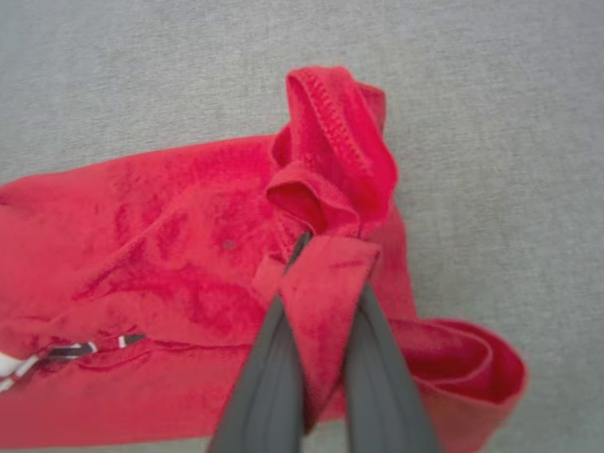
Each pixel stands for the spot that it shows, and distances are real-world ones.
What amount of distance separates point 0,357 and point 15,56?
0.735ft

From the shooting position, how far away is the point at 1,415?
0.15 meters

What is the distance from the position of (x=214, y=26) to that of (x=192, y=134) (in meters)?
0.08

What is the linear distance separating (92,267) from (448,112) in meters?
0.20

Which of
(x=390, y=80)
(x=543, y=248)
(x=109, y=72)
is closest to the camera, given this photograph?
(x=543, y=248)

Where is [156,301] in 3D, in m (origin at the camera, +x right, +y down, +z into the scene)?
(-0.069, 0.035, 0.150)

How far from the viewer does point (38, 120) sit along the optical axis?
206 millimetres

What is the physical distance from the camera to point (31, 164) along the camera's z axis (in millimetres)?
197

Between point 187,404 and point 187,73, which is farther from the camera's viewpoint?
point 187,73

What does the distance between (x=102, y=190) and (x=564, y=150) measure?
0.24 metres

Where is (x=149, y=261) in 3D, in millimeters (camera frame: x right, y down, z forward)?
(-75, 17, 154)

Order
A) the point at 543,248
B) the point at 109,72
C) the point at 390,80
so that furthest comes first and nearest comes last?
1. the point at 109,72
2. the point at 390,80
3. the point at 543,248

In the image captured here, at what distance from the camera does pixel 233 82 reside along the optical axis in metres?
0.18

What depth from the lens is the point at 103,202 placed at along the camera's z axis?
0.550 feet

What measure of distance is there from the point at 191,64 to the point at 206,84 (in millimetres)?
21

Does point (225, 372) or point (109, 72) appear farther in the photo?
point (109, 72)

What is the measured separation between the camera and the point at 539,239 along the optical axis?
0.459ft

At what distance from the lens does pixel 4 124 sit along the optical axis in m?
0.21

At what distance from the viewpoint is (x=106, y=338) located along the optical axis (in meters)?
0.15

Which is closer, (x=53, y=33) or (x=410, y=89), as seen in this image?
(x=410, y=89)

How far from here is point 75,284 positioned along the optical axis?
0.522 ft

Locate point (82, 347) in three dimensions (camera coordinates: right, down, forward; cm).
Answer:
(-11.0, 6.1, 15.7)

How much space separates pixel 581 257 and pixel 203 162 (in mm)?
191
